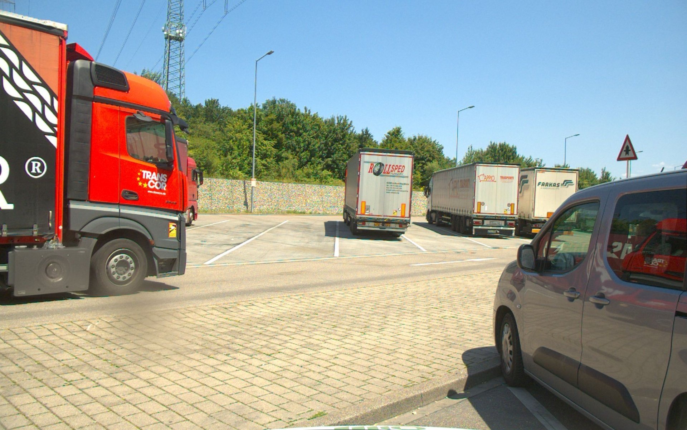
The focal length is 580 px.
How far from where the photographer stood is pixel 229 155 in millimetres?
50277

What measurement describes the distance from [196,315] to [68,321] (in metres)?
1.64

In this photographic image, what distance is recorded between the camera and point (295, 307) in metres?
8.11

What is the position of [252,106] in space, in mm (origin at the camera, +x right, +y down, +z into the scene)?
(-9465, -9737, 56249)

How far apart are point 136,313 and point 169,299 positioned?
1.91 metres

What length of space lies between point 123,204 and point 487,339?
259 inches

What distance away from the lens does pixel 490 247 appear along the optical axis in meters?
25.8

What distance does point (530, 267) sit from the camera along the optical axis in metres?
4.61

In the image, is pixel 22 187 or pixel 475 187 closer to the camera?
pixel 22 187

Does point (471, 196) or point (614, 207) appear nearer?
point (614, 207)

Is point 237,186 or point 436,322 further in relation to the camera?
point 237,186

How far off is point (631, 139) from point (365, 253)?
8.98 meters

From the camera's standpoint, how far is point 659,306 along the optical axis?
307cm

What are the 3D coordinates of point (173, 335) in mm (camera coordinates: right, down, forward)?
(-1882, 1269, 6198)

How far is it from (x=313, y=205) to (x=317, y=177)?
5.19 m

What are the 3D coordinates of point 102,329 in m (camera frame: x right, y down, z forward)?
(-2.72, 1.24, 6.38)

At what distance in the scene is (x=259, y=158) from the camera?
52505mm

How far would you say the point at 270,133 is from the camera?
5510 cm

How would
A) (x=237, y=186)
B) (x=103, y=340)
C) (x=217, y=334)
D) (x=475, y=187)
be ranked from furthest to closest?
(x=237, y=186)
(x=475, y=187)
(x=217, y=334)
(x=103, y=340)

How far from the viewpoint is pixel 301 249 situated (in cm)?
2086

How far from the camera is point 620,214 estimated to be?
3.62 m

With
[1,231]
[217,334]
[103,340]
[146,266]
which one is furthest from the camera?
[146,266]

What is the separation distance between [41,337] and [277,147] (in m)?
50.4
